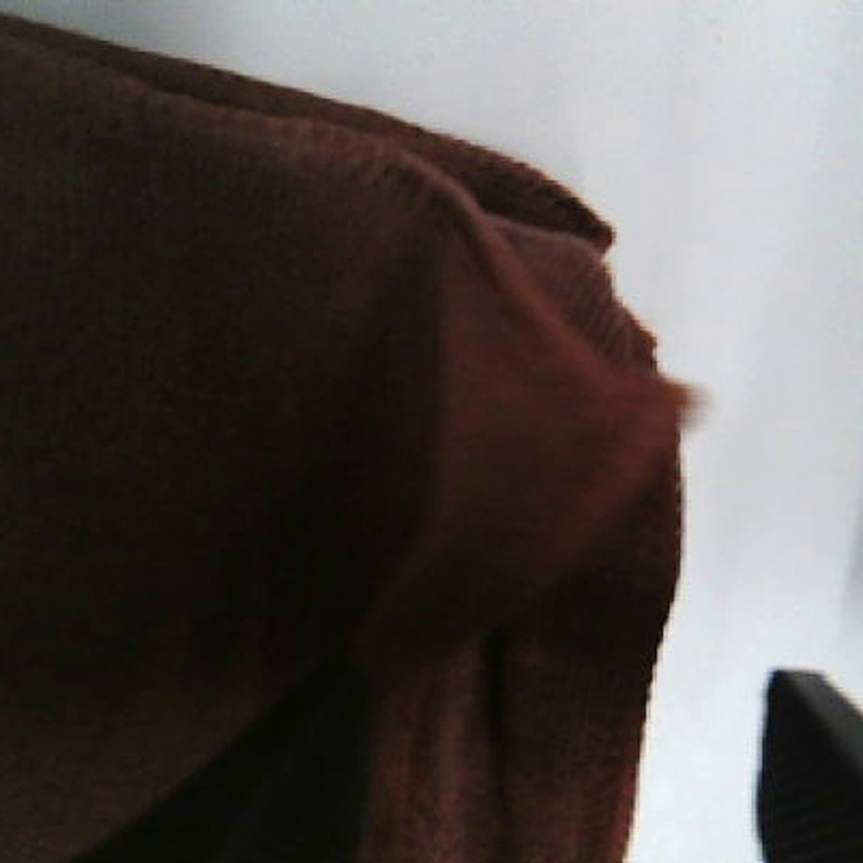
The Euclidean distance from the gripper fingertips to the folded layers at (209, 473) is 52 mm.
